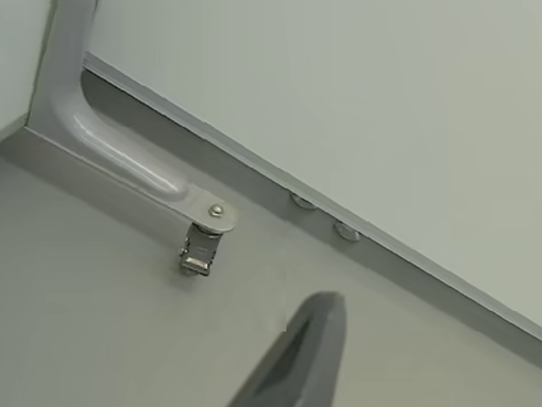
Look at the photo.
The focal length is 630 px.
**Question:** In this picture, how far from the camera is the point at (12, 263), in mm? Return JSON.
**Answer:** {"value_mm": 650}

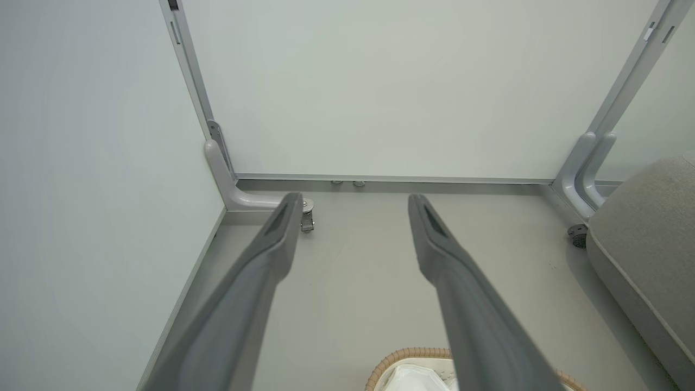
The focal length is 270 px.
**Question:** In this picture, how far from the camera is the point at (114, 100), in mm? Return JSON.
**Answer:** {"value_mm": 310}

